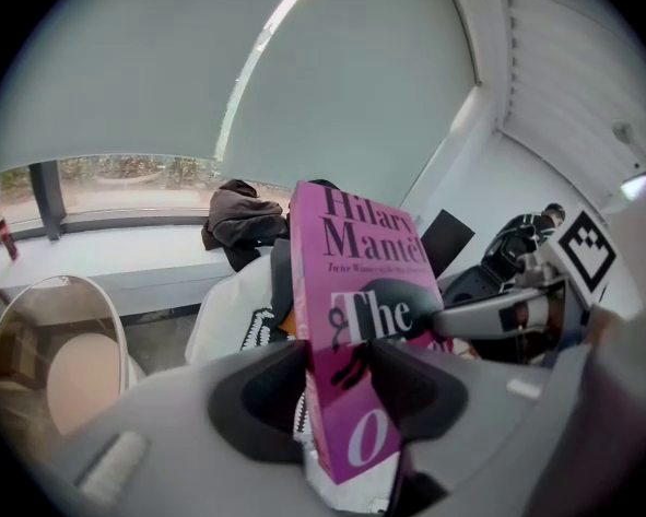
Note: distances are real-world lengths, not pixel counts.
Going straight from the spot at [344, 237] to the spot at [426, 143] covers 179 cm.
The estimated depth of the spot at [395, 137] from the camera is 97 cm.
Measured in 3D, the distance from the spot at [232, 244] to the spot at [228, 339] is 37 cm.
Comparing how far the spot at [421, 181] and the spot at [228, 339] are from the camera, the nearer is the spot at [228, 339].
